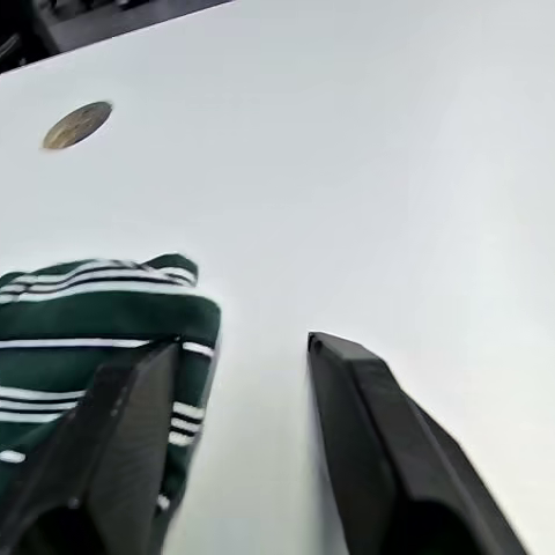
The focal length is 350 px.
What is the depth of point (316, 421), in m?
0.10
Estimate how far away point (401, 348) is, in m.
0.10
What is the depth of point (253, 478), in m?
0.09
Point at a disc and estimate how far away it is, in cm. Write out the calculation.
Pixel: (75, 123)
Edge pixels: (43, 148), (110, 104)
Span in the image = sqrt((110 - 43)**2 + (148 - 104)**2) = 80 px
Physical span ~ 5.5 cm
Depth = focal length * physical span / span in the image = 350 * 5.5 / 80 = 24.1 cm
